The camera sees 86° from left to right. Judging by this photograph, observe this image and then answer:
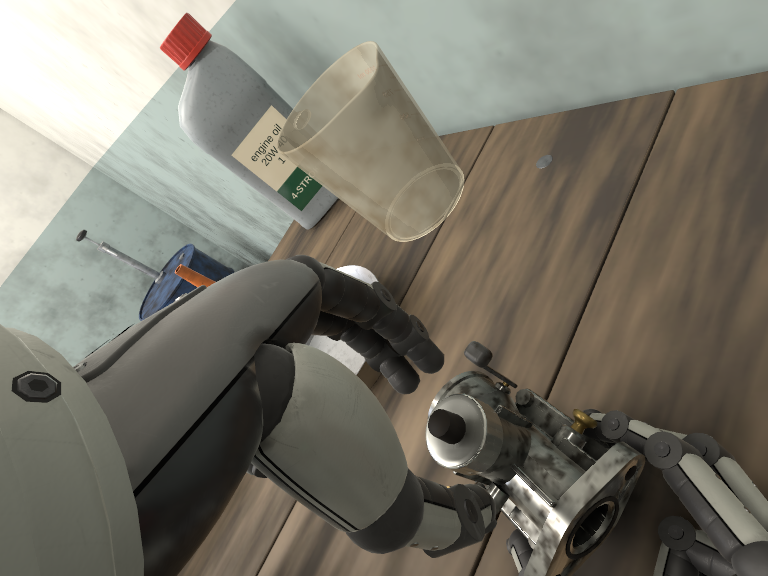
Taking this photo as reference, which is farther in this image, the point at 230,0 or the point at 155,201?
the point at 155,201

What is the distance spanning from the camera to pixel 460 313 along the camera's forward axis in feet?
1.071

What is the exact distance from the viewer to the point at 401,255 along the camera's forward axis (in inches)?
16.37

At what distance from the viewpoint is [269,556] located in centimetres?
32.8

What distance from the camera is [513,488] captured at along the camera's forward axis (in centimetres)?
16.3

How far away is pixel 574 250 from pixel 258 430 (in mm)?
272

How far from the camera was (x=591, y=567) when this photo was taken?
0.195 m

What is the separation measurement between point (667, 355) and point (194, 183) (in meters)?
1.455

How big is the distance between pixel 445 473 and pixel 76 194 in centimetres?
257.5

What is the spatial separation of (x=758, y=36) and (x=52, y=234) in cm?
268.3

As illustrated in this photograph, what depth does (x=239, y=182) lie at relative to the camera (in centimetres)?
111.4

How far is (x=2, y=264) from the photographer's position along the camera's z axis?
6.632ft

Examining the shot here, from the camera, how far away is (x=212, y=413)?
2.39 inches

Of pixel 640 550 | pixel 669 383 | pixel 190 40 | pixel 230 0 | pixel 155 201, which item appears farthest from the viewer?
pixel 155 201

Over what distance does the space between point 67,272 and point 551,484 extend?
2668mm

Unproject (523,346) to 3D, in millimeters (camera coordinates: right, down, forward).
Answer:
(93, 39, 276)

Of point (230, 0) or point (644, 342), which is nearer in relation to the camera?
point (644, 342)

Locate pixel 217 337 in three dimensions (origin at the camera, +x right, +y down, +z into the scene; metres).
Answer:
(-0.028, 0.008, 0.071)

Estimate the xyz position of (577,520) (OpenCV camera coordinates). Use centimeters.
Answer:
(6.6, 7.9, 14.1)

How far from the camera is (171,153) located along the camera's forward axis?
1186 millimetres

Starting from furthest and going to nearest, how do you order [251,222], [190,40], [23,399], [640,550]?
[251,222] > [190,40] > [640,550] > [23,399]

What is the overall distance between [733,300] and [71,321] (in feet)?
8.983

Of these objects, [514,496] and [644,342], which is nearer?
[514,496]
